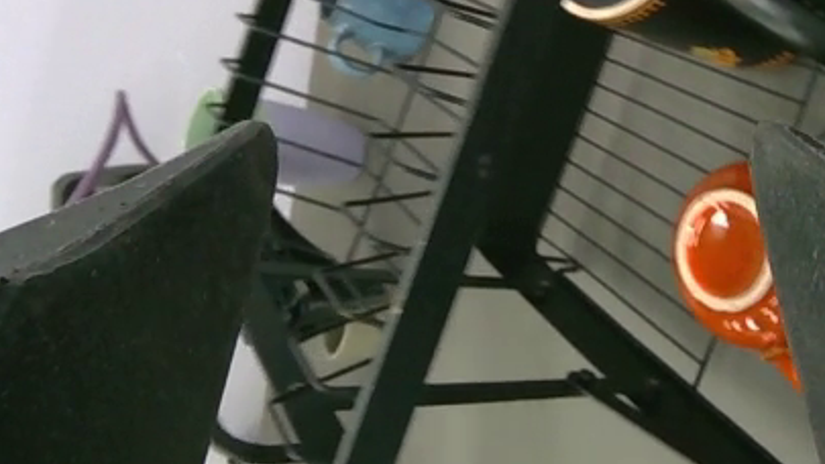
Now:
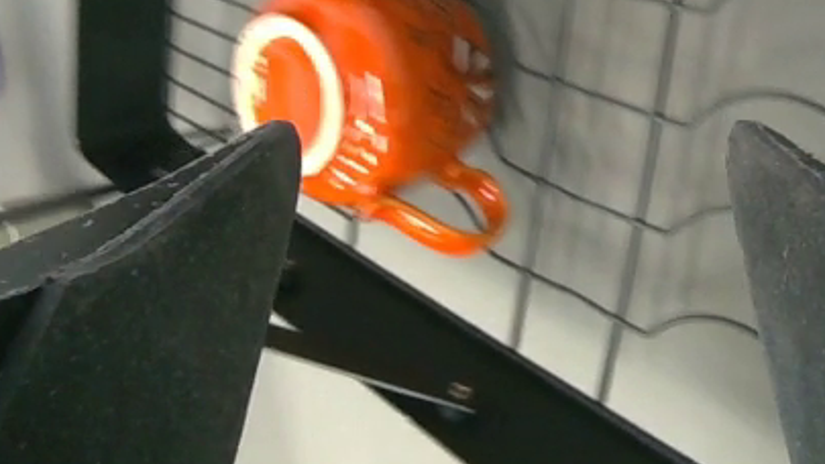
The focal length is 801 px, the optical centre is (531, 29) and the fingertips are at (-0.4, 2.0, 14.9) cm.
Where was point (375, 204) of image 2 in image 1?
[771, 350]
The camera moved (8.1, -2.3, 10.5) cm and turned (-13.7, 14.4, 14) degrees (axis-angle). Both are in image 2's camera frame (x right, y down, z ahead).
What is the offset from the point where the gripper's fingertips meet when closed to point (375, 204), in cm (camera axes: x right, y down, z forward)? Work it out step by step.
Same point in image 1: (771, 350)
Lens distortion: small
With the camera's turn undone = (771, 350) rotated by (13.7, -14.4, -14) degrees = (597, 98)
Disparity in x = 597 - 375 = 222 px
Pixels from centre = 597 - 531 = 66 px
Depth = (focal length × move right - pixels from centre × move ahead) / disparity = (801 × 8.1 - 66 × 10.5) / 222 = (6488.1 - 693) / 222 = 5795.1 / 222 = 26.1 cm
Right of the camera = (x - centre x) × depth / focal length = (375 - 531) × 26.1 / 801 = -5.1 cm
Down from the camera = (y - centre y) × depth / focal length = (204 - 29) × 26.1 / 801 = 5.7 cm
Offset = (right, down, depth) - fingertips = (-5.1, 5.7, 26.1) - (-0.4, 2.0, 14.9) = (-4.7, 3.7, 11.2) cm
Between the fingers? no
